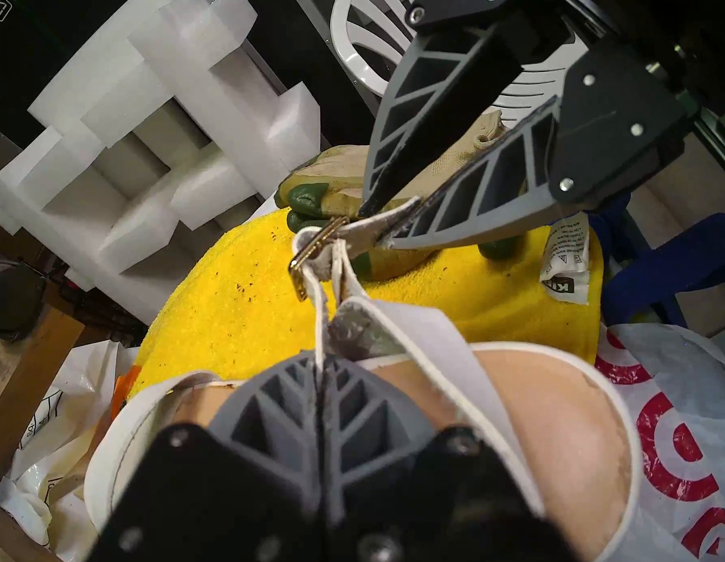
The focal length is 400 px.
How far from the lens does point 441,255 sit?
0.238 m

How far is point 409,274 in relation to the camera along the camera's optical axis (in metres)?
0.229

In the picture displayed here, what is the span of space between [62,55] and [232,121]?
0.641 meters

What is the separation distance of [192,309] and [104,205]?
3.130 feet

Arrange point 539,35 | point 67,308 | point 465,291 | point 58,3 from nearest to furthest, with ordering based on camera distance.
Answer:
point 539,35, point 465,291, point 58,3, point 67,308

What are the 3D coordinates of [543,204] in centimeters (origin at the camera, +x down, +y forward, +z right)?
(-1.9, 9.8, 4.6)

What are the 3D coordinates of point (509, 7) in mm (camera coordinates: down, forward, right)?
(-73, 97, 41)

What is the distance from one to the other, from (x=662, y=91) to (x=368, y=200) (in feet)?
0.296

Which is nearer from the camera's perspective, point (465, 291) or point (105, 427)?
point (465, 291)

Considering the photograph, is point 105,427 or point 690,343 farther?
point 105,427

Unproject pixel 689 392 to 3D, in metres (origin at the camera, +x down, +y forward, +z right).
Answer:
(0.043, 0.138, 0.124)

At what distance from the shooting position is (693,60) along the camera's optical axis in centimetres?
8.1

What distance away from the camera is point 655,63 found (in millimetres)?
84

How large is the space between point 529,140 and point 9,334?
0.295 m

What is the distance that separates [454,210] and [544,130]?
3.2 cm

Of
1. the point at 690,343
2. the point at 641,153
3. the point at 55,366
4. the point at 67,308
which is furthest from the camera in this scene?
the point at 67,308

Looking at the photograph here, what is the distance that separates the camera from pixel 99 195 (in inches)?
39.32

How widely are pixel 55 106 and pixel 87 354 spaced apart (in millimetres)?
922

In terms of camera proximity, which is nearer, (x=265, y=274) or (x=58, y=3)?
(x=265, y=274)

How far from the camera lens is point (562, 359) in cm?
9.2

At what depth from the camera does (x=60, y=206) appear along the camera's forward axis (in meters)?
0.875

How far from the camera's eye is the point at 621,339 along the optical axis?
0.514 ft

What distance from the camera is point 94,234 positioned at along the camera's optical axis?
0.955 meters
